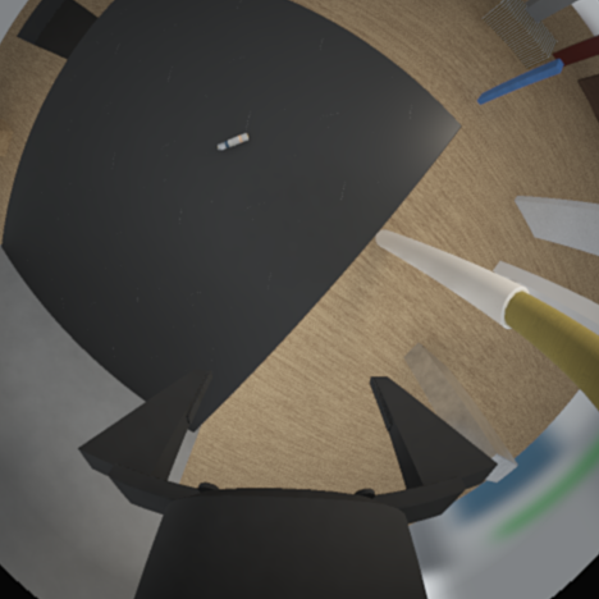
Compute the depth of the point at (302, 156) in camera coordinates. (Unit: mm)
Depth: 312 mm.
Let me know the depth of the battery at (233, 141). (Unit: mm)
About 293 mm from the camera.
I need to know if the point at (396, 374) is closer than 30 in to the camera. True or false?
false
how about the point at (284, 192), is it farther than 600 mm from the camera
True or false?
false
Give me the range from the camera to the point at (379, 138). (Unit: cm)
30.0 cm from the camera.
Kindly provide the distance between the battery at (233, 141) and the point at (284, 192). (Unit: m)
Roughly 0.103 m in a straight line.
